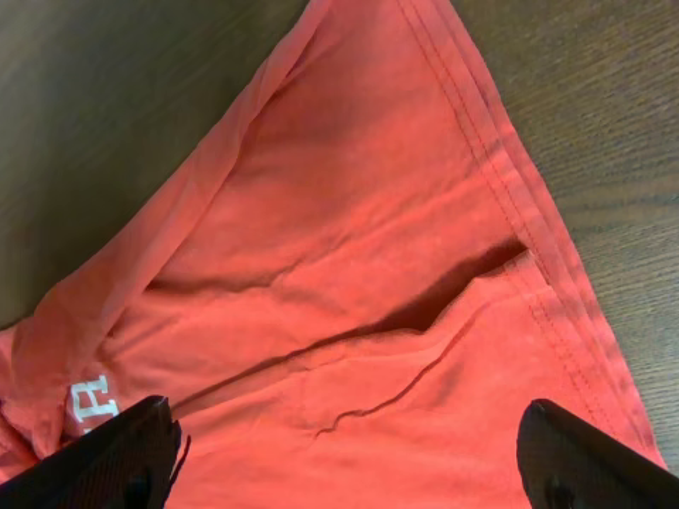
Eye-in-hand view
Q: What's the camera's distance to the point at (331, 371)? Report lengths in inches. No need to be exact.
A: Roughly 11 inches
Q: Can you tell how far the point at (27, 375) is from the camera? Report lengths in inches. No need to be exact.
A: Roughly 15 inches
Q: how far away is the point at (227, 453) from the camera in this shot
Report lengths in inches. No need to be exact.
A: Roughly 13 inches
